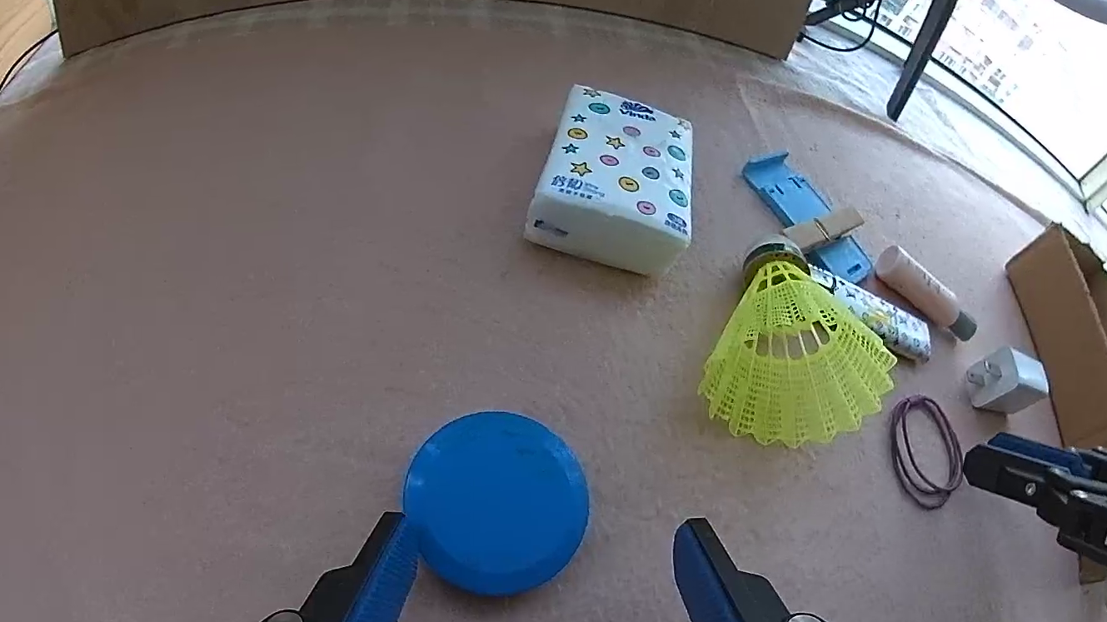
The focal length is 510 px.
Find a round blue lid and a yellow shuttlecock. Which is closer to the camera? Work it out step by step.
Round blue lid: pixel (494, 486), depth ~ 13.2 cm
Yellow shuttlecock: pixel (772, 392), depth ~ 16.5 cm
Compare the depths: 13.2 < 16.5
Answer: round blue lid
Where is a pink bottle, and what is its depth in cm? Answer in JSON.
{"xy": [901, 271], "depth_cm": 20.3}
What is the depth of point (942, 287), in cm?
20.3
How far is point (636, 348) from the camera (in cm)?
17.2
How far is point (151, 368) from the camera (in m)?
0.135
